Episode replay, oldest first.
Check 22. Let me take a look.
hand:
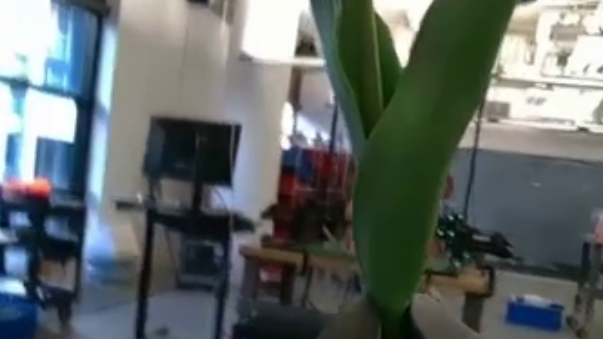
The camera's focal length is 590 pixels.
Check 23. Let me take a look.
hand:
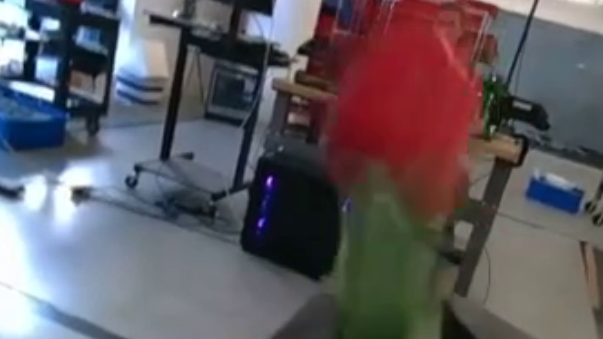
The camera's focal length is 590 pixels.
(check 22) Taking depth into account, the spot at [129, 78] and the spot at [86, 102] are 0.40 m apart.
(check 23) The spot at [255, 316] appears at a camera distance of 2.47 m.
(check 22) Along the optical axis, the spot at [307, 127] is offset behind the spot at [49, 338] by 1.45 m.
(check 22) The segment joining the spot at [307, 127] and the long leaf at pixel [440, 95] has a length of 5.24 m.
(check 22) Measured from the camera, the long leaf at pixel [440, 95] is 0.10 m away.
